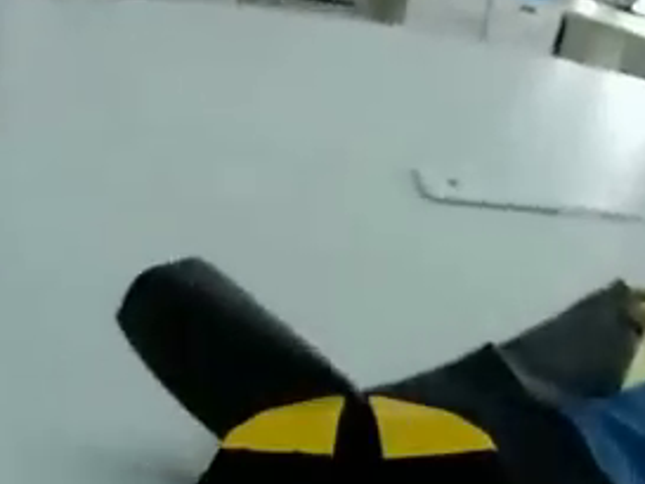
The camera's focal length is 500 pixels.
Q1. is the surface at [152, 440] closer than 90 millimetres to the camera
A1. No.

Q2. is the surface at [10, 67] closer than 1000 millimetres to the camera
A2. Yes.

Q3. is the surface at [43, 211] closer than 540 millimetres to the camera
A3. Yes.

